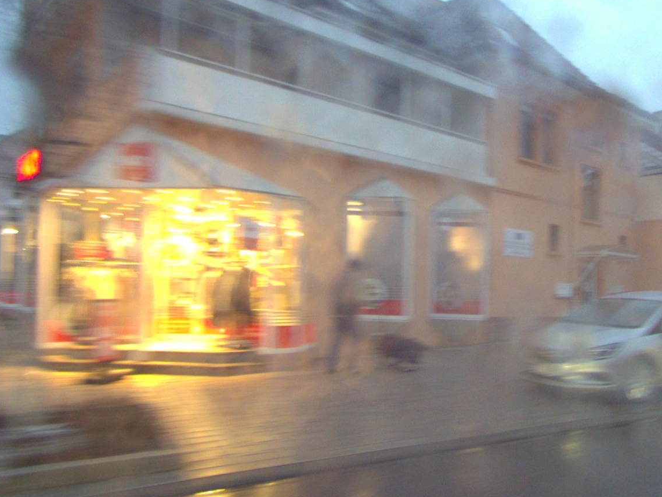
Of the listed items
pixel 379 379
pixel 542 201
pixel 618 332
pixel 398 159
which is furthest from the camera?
pixel 542 201

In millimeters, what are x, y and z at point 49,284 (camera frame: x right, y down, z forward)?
(-4836, 606, 10438)

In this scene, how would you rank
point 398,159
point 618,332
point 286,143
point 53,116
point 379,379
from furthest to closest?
point 398,159
point 286,143
point 379,379
point 618,332
point 53,116

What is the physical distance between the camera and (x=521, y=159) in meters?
15.3

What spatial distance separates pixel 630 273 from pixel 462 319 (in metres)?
9.06

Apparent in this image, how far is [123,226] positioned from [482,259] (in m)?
7.51

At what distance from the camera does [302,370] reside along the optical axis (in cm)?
944

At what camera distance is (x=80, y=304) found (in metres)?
10.1

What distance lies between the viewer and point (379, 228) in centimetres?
1157

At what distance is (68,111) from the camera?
5.63 m

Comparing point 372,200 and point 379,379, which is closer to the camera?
point 379,379

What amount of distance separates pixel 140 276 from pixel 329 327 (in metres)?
3.14

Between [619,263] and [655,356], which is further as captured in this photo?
[619,263]

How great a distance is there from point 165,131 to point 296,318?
11.9ft

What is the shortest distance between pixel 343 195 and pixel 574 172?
8.68 meters

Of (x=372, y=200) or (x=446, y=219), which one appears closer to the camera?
(x=372, y=200)

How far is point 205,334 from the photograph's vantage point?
11600mm

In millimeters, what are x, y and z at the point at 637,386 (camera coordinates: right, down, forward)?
(4145, 1784, 7269)

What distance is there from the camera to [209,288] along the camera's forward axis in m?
9.95

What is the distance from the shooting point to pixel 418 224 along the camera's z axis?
1300 centimetres

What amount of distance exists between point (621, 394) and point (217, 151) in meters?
7.45

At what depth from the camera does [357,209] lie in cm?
1168

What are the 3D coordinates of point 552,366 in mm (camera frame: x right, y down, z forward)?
(3021, 1543, 7456)
